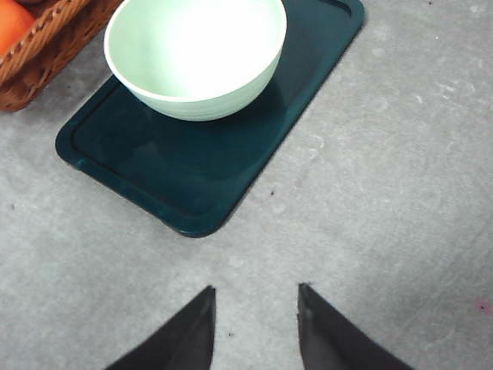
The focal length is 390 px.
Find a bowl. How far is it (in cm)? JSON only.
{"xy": [195, 59], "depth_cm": 33.4}
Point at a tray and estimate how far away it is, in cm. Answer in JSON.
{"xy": [188, 171], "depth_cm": 30.3}
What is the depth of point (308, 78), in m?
0.331
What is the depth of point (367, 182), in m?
0.292
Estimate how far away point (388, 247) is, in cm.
27.1
